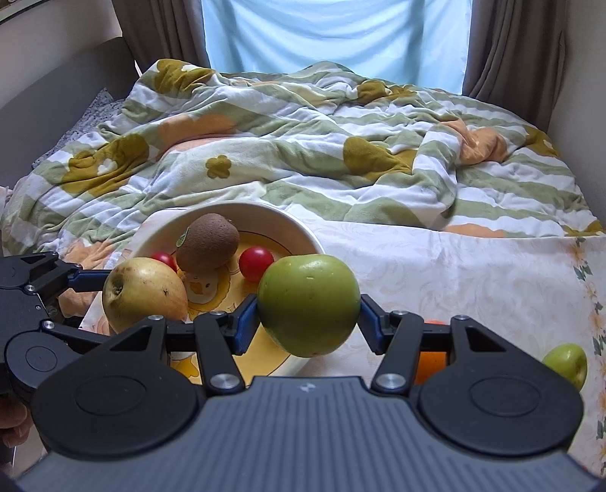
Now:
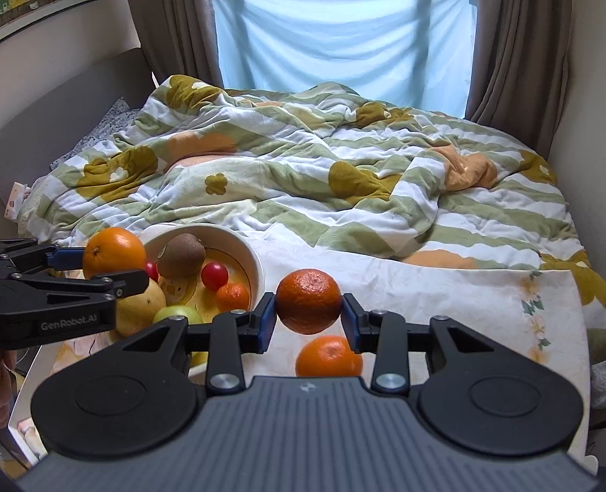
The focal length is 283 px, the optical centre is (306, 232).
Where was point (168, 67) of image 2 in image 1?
[153, 55]
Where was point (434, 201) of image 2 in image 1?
[453, 175]
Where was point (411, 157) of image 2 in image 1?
[422, 132]
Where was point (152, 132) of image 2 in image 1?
[140, 119]
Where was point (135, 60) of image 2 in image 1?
[117, 49]
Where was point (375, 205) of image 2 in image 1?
[399, 179]
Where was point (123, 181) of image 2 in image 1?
[112, 173]
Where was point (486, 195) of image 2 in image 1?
[500, 168]
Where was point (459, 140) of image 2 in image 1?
[464, 116]
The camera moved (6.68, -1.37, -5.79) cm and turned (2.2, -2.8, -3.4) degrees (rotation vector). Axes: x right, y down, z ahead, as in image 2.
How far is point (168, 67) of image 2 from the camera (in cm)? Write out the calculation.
In image 1: (153, 55)
Lens distortion: too large to triangulate
Depth by eye: about 117.8 cm
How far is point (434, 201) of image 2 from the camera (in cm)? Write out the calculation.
In image 1: (453, 175)
Lens distortion: too large to triangulate
Depth by eye: about 62.2 cm
